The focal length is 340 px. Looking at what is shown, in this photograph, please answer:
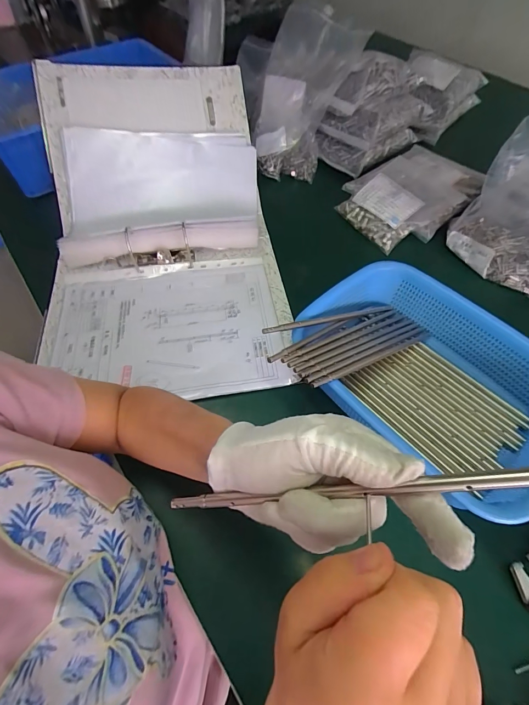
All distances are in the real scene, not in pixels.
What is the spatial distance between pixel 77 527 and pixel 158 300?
0.327 m

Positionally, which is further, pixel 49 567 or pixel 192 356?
pixel 192 356

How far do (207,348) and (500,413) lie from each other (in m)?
0.365

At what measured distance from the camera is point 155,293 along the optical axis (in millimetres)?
497

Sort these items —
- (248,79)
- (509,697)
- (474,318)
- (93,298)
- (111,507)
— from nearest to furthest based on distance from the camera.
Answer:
1. (111,507)
2. (509,697)
3. (474,318)
4. (93,298)
5. (248,79)

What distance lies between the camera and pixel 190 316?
478mm

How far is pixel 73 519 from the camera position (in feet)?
0.743

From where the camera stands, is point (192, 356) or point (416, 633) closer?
point (416, 633)

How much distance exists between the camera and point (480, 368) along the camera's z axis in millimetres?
430

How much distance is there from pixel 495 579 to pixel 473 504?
97mm

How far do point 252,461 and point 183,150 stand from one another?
557 mm

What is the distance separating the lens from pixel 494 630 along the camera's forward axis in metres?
0.302

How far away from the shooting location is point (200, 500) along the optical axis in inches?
8.46

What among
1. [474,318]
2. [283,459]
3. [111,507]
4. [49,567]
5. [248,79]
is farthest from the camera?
[248,79]

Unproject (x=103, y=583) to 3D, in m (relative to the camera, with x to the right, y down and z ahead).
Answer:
(-0.103, 0.148, 0.218)

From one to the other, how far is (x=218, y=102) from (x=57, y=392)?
0.569m

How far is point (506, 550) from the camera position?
330mm

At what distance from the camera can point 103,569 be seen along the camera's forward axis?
0.223 meters

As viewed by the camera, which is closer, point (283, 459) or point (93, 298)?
point (283, 459)

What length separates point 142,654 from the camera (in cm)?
21.2

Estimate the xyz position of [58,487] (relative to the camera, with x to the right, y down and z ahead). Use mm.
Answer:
(-138, 90, 228)

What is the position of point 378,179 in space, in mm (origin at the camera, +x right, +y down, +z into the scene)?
(191, -290, 569)

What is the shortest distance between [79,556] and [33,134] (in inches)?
24.01
